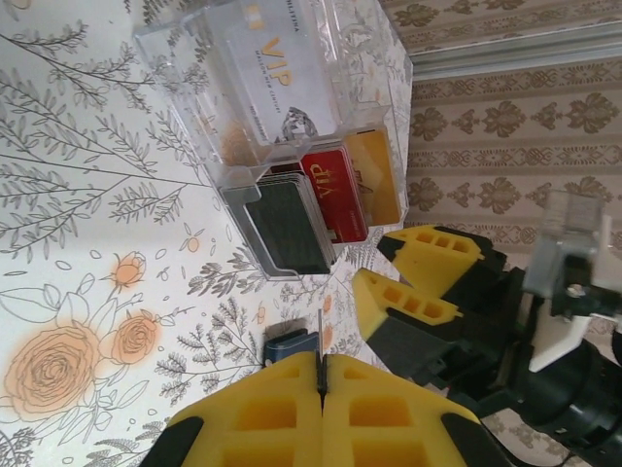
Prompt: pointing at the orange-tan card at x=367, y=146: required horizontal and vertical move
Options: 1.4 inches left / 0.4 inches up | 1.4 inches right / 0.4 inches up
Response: 1.4 inches right / 0.4 inches up

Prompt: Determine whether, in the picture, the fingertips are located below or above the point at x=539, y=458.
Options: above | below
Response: above

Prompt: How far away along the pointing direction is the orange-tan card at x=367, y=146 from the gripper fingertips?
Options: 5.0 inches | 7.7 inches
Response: 7.7 inches

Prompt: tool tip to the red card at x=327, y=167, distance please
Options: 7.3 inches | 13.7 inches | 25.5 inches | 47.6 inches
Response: 7.3 inches

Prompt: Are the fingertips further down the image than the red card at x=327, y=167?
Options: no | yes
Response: yes

